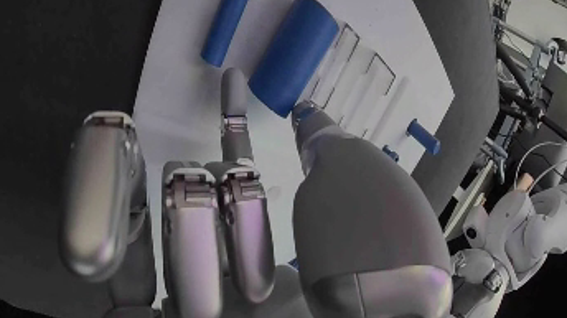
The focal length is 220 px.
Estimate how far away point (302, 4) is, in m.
0.124
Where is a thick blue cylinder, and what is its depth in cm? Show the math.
Position in the image: (292, 55)
Edge pixels: (271, 41), (316, 68)
Apparent size = √((316 − 271)² + (68 − 41)²) = 52 px
True size ≈ 3.1 cm
Depth = focal length × true size / apparent size = 220 × 3.1 / 52 = 13.1 cm
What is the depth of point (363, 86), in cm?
17.4
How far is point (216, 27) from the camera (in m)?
0.118
